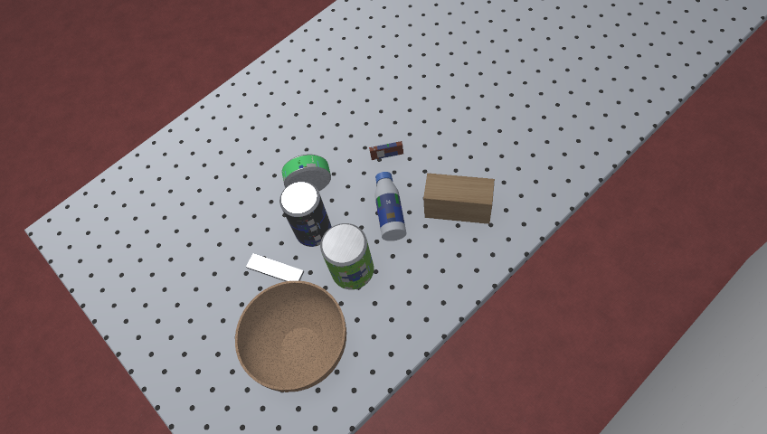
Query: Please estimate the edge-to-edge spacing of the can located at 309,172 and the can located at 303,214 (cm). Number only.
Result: 4
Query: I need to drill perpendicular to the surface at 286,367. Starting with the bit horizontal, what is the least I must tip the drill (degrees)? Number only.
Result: 60
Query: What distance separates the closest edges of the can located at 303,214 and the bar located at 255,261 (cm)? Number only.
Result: 4
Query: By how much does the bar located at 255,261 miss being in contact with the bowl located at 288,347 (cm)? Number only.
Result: 4
